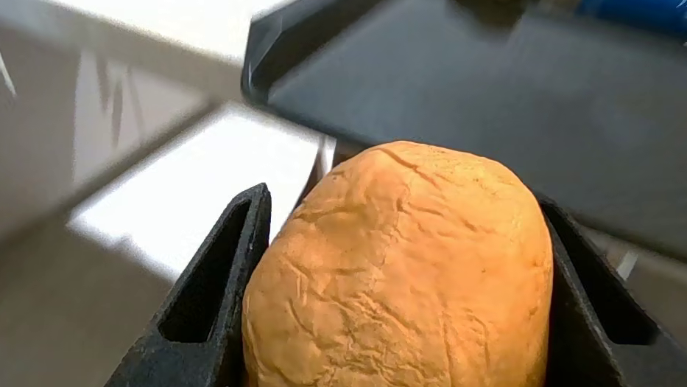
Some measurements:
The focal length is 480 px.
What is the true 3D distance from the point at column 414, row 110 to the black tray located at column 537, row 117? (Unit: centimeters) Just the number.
8.8
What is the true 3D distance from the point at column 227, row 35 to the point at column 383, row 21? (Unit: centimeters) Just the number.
13.9
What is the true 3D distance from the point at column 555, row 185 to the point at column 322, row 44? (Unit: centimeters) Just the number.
20.4
